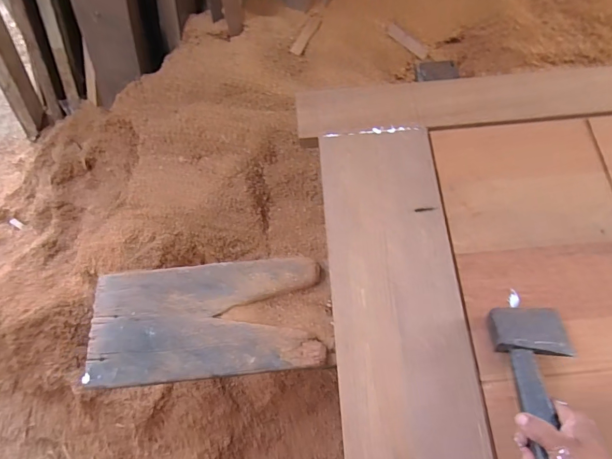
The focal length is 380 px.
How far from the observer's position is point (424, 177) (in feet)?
2.169

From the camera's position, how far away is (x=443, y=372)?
54.5 centimetres

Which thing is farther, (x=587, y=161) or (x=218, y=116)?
(x=218, y=116)

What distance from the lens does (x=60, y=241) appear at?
1.383 meters

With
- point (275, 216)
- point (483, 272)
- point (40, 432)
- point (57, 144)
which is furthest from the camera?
point (57, 144)

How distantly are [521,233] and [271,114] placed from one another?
2.019ft

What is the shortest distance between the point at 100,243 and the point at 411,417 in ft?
3.078

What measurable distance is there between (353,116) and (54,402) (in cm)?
127.2

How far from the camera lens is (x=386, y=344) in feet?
1.853

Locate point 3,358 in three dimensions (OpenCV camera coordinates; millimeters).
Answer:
(-927, 399, 1260)

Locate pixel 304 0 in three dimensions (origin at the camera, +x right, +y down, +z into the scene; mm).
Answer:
(0, -541, 917)

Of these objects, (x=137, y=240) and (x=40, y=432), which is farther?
(x=40, y=432)

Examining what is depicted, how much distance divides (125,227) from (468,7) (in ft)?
3.249

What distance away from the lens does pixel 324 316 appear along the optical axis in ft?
2.137

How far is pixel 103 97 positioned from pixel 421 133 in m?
0.978

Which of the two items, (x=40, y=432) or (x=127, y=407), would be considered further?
(x=40, y=432)

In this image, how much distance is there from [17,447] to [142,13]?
4.537ft

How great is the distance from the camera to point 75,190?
1406 millimetres

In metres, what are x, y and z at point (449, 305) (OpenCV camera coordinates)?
(0.220, 0.116, 0.569)

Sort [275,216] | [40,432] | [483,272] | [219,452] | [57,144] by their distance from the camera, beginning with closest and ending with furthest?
[483,272] → [275,216] → [219,452] → [40,432] → [57,144]

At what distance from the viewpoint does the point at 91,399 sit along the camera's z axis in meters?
1.170

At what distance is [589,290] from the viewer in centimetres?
56.7

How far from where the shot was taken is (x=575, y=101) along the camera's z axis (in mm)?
684
